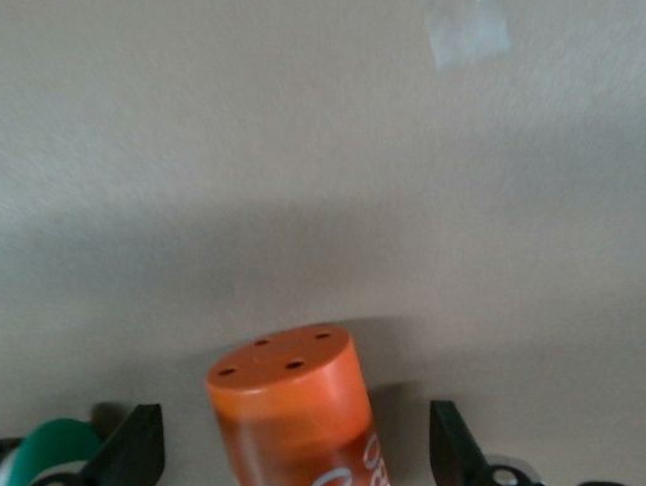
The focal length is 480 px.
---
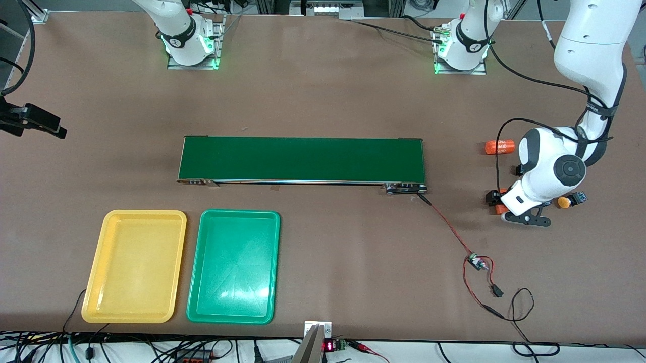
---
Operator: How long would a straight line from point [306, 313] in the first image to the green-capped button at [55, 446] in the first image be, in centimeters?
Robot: 9.3 centimetres
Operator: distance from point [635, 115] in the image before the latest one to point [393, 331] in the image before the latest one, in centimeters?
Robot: 10.3 centimetres
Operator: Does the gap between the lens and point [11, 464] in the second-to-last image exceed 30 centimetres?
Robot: no
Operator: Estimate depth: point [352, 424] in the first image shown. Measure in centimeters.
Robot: 13.6 centimetres
